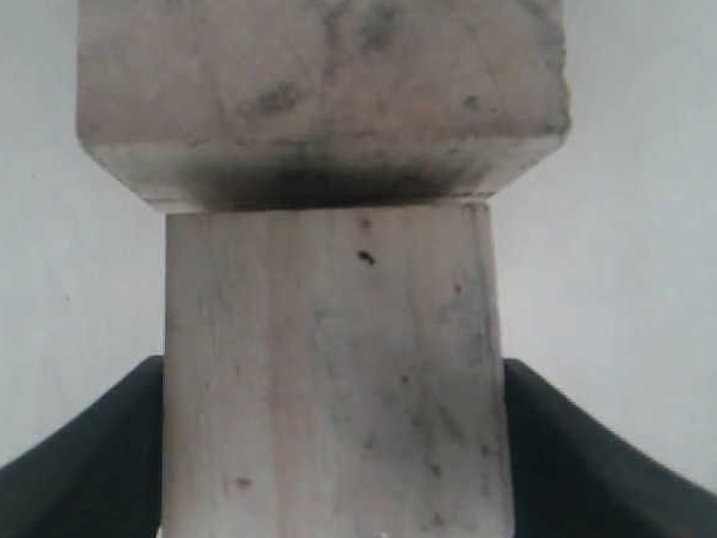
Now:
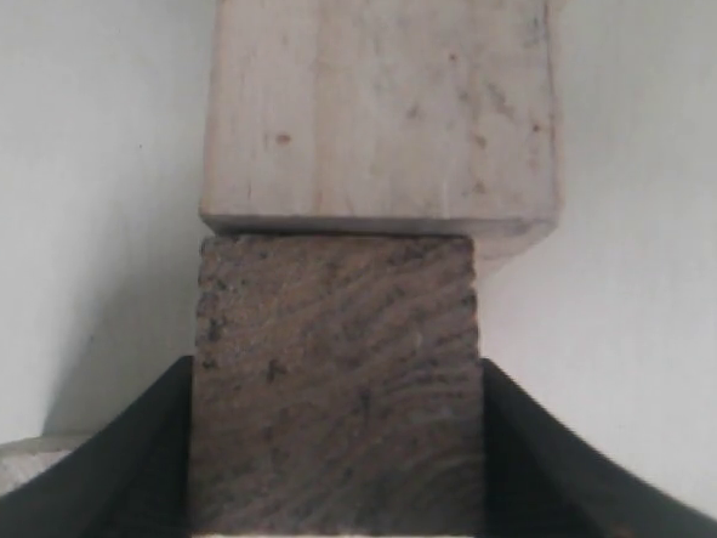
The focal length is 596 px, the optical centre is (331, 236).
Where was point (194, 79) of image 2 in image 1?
[121, 222]
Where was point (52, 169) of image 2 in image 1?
out of view
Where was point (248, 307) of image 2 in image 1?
out of view
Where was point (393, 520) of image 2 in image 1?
on the gripper
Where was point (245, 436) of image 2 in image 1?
out of view
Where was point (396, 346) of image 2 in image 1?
out of view
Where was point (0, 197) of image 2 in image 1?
out of view
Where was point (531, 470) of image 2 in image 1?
on the gripper
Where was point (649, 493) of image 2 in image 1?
on the gripper
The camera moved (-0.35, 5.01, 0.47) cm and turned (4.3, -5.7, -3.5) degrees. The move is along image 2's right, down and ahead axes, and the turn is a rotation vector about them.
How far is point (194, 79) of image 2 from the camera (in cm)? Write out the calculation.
Same point in image 1: (121, 222)
Lens distortion: small
Without the rotation = (121, 222) rotated by (-4.3, 5.7, 3.5) degrees = (185, 256)
Parallax in y = 256 - 79 = 177 px
Pixels from centre = 256 - 236 = 20 px
Depth = (focal length * move down - pixels from centre * move ahead) / parallax = (596 * 5.01 - 20 * 0.47) / 177 = (2985.96 - 9.4) / 177 = 2976.56 / 177 = 16.8 cm
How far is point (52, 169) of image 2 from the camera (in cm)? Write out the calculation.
Same point in image 1: out of view, so can't triangulate
Estimated depth ≈ 16.6 cm
